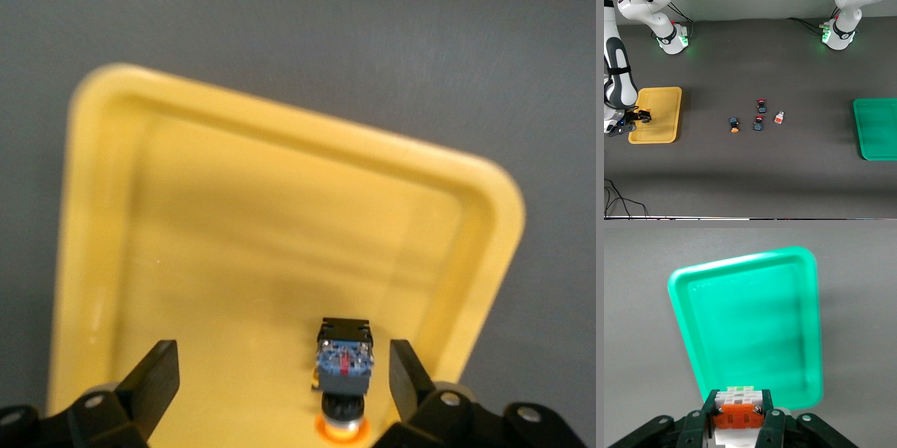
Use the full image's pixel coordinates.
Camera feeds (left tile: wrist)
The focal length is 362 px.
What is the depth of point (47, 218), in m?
0.265
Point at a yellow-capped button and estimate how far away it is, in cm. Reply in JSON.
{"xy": [344, 369], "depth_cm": 22.6}
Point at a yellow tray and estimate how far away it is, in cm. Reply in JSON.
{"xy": [234, 242], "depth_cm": 24.8}
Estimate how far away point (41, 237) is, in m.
0.270
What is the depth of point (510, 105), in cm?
20.8
